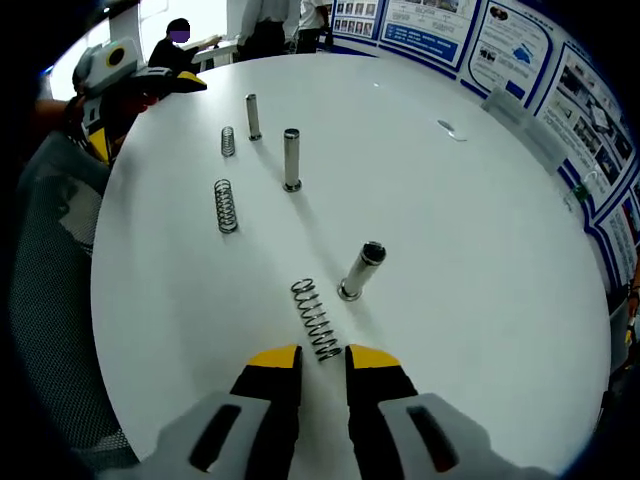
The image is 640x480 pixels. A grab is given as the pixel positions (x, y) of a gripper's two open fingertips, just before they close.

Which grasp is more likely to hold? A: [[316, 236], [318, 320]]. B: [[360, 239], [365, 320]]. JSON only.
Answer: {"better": "B", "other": "misses"}

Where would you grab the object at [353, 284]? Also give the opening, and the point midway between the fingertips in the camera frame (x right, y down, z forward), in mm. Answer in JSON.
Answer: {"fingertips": [[320, 270], [392, 285]], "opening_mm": 43, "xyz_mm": [19, 17, 118]}

